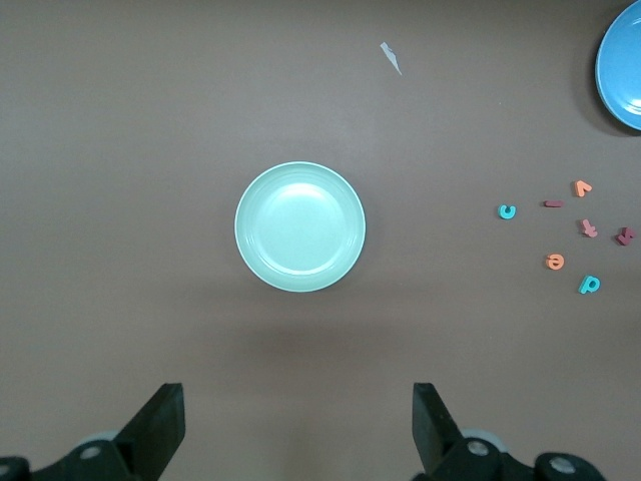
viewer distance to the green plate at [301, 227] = 61 centimetres
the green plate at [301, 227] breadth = 20 centimetres
